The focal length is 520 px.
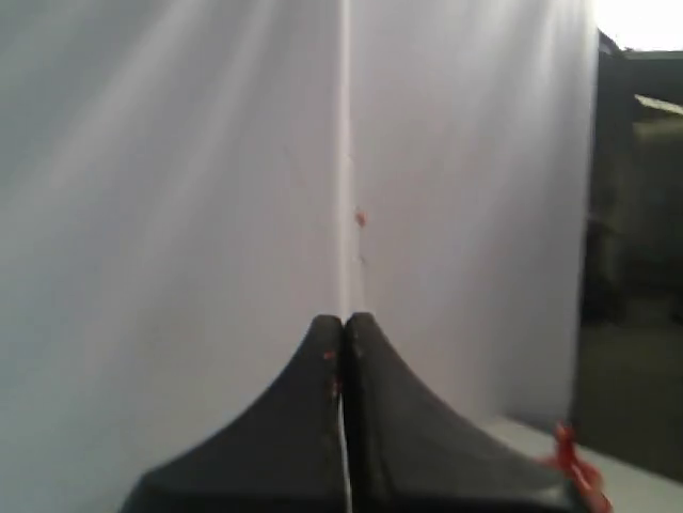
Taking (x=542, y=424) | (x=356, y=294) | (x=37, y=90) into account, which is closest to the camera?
(x=37, y=90)

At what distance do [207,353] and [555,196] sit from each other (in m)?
0.65

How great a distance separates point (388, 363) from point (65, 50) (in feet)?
1.71

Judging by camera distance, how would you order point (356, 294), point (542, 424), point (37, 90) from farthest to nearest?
1. point (542, 424)
2. point (356, 294)
3. point (37, 90)

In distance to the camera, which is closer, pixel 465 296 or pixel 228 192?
pixel 228 192

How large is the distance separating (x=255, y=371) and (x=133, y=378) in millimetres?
138

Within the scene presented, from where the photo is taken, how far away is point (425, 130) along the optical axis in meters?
0.76

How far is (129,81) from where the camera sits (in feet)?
1.73

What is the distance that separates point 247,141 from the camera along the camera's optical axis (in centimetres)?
59.7

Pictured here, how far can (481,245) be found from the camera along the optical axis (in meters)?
0.85

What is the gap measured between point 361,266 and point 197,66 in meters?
0.32

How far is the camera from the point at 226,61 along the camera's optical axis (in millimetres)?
582

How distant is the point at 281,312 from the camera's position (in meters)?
0.64

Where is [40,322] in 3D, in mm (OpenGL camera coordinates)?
(-283, -84, -501)

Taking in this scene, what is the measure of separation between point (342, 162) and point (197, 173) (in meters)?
0.19

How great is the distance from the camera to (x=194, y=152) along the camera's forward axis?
568mm

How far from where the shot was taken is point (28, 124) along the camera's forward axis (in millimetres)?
482

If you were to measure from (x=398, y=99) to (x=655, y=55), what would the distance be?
0.54m

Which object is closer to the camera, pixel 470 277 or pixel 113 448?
pixel 113 448

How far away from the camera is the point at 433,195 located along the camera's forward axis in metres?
0.78

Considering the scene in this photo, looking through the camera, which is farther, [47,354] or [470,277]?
[470,277]

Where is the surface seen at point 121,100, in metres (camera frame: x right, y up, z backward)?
(-0.216, 0.130, -0.525)

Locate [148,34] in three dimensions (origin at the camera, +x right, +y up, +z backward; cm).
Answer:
(-19.4, 20.1, -53.8)
